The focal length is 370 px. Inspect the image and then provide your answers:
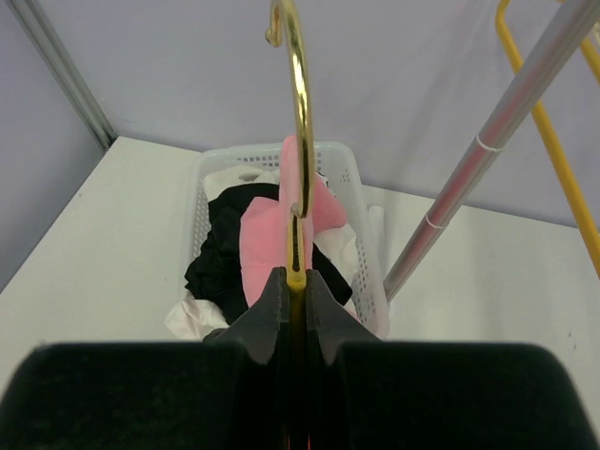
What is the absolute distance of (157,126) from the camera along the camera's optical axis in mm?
737

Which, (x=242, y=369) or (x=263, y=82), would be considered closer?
(x=242, y=369)

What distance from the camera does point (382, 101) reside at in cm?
55.1

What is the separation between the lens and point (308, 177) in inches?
4.79

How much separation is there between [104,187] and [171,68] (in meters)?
0.269

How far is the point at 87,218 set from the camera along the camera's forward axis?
2.214 feet

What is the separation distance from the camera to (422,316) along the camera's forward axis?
56.9cm

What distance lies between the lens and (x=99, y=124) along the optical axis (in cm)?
75.7

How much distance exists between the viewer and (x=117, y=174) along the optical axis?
28.73 inches

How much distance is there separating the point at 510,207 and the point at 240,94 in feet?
1.681

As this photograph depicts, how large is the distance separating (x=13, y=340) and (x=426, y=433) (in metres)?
0.703

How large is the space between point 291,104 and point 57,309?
49.2cm

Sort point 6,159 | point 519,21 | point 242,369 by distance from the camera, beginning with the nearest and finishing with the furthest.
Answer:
point 242,369
point 519,21
point 6,159

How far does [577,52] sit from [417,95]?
0.607ft

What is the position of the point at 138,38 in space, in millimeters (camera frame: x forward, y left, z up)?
(575, 249, 288)

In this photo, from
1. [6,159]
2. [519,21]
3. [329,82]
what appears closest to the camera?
[519,21]

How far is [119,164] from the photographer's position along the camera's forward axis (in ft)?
2.446

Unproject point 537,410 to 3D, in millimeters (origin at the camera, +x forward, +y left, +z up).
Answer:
(30, -20, -15)

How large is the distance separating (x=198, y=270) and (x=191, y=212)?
11.4 centimetres

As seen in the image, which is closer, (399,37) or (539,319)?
(399,37)

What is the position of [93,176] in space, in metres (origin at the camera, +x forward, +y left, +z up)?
(0.729, 0.404, 0.095)

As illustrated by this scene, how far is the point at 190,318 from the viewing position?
0.442m

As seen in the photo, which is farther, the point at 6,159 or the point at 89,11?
the point at 6,159
